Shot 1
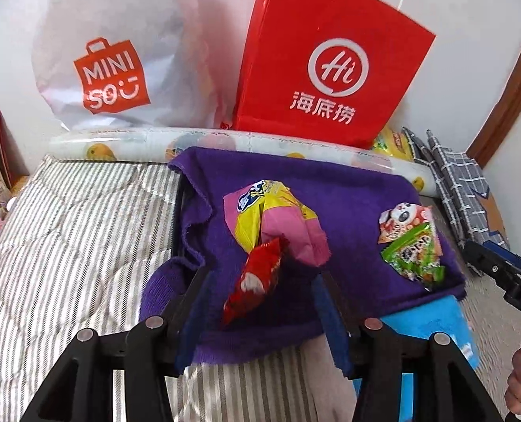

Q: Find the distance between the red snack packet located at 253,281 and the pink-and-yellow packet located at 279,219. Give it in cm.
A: 6.1 cm
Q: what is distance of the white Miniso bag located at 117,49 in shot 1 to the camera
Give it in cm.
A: 18.3 cm
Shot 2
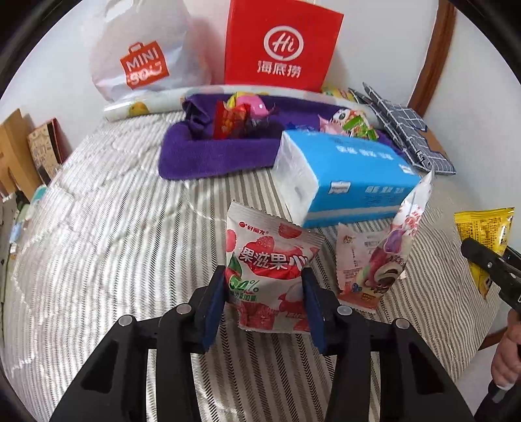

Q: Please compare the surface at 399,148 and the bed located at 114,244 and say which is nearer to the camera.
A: the bed located at 114,244
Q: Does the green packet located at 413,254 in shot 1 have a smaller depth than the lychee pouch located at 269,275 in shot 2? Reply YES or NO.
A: NO
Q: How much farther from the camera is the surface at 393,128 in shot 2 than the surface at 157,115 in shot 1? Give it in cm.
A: 11.4 cm
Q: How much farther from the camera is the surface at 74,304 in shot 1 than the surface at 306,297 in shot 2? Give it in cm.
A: 5.2 cm
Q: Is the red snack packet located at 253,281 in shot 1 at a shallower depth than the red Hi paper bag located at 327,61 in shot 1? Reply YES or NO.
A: YES
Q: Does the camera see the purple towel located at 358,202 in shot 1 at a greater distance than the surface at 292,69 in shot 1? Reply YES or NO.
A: YES
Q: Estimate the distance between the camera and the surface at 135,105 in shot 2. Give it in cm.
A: 27.6 cm
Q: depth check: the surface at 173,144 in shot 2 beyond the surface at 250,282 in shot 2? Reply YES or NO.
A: YES
